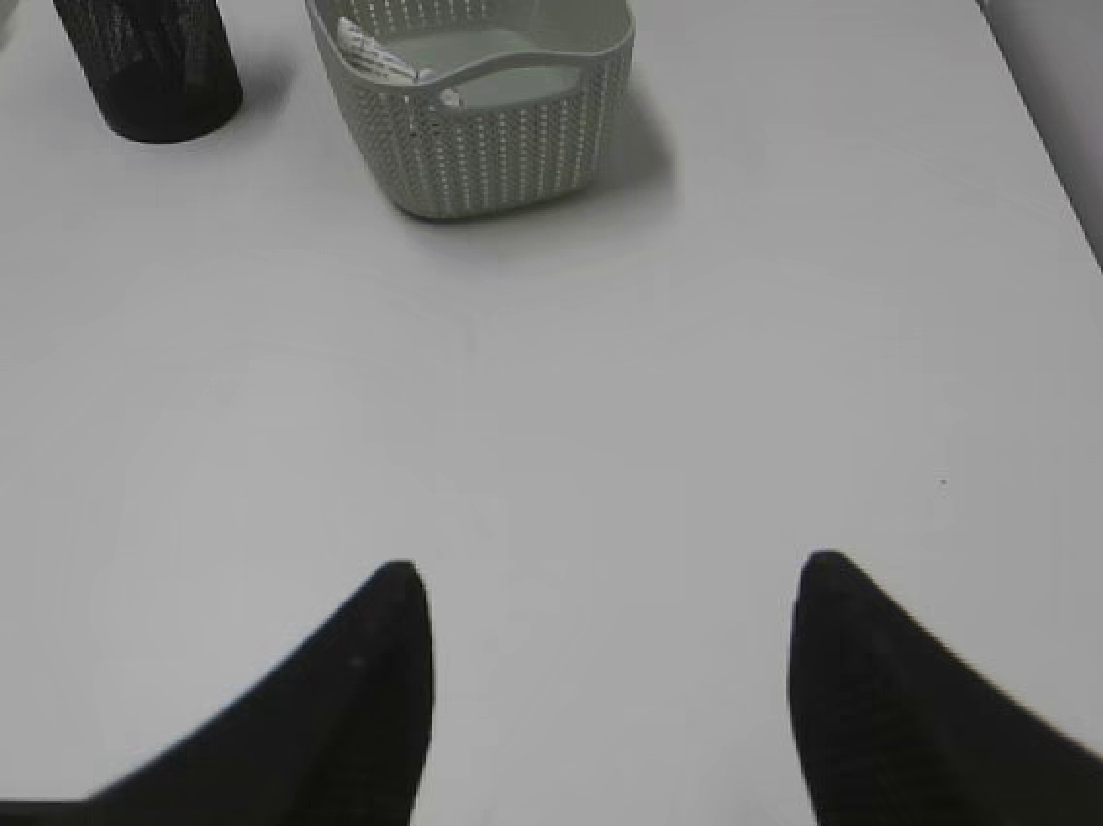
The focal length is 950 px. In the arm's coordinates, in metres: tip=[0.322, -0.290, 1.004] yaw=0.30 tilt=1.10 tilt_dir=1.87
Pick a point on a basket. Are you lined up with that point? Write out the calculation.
Basket: pixel (555, 102)
Where the gripper would land if it went straight down: below the image
Offset right in the image ≈ -0.021 m
Offset up in the image ≈ 0.345 m
Image right, in the arm's axes = (cos(yaw), sin(yaw)) = (cos(0.30), sin(0.30)) = (0.955, 0.296)
Image up, in the arm's axes = (-sin(yaw), cos(yaw)) = (-0.296, 0.955)
Move = offset right × image right + offset up × image up = -0.021 × (0.955, 0.296) + 0.345 × (-0.296, 0.955) = (-0.122, 0.323) m
Goal = tip + move = (0.322, -0.290) + (-0.122, 0.323) = (0.200, 0.033) m
Distance to move = √((-0.122)² + 0.323²) = 0.345 m
Lined up (within 0.02 m)? 0.345 ≥ 0.02, so no
